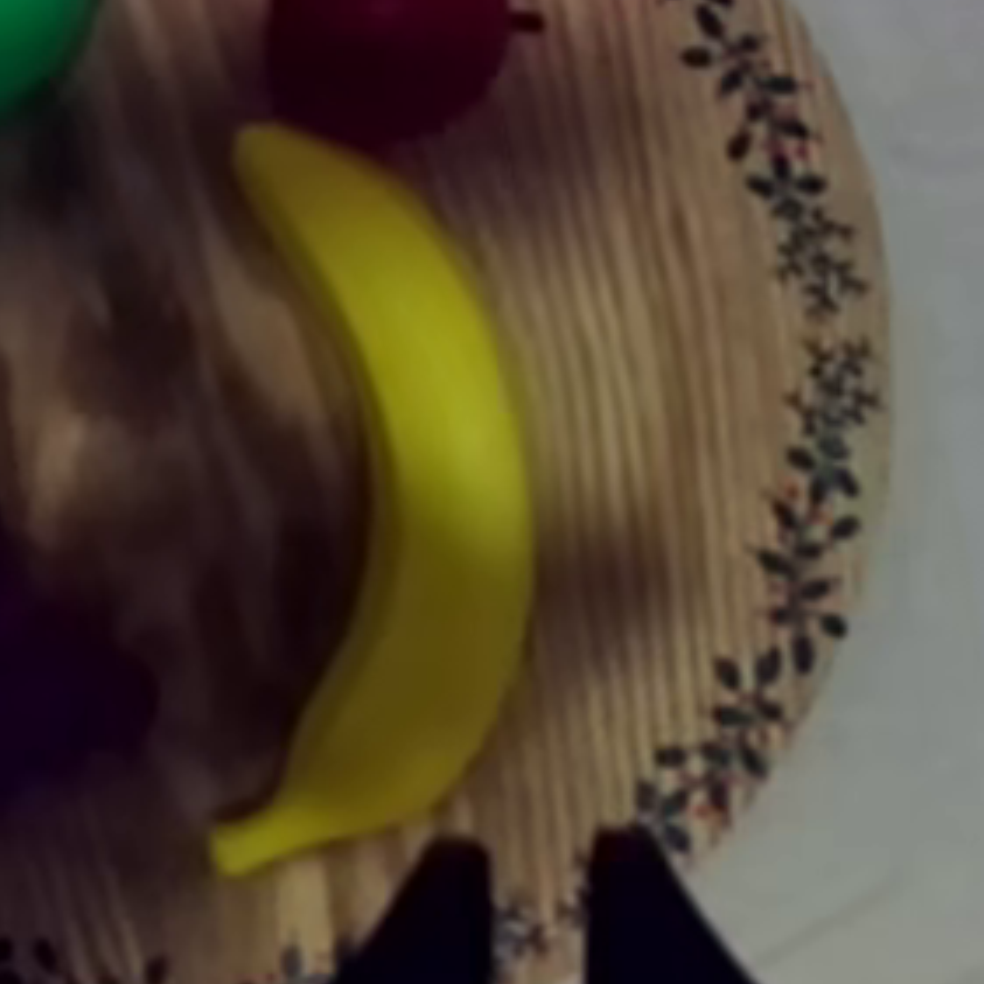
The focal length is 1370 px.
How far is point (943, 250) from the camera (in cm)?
31.6
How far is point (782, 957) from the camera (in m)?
0.323
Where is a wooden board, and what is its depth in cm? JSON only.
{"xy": [1, 299], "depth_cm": 24.3}
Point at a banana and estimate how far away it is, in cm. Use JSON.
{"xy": [425, 663], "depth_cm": 25.0}
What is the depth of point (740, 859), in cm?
31.5
